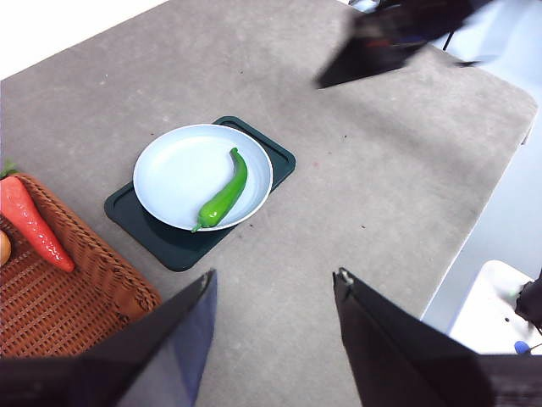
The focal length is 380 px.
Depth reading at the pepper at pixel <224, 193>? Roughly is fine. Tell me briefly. Roughly 55 cm from the viewpoint.
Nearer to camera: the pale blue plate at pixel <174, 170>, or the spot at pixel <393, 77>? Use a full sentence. The nearer one is the pale blue plate at pixel <174, 170>.
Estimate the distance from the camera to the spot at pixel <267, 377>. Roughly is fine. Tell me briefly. It's about 44 cm away.
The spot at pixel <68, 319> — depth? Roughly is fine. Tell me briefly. The camera is 45 cm from the spot at pixel <68, 319>.
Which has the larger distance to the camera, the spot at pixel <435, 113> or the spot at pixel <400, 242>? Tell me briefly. The farther one is the spot at pixel <435, 113>.
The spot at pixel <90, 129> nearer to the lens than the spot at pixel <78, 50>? Yes
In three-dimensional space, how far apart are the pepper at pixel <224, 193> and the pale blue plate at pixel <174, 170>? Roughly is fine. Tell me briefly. Just about 10 cm.
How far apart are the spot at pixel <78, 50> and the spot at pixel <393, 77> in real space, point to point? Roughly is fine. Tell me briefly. It's about 63 cm.
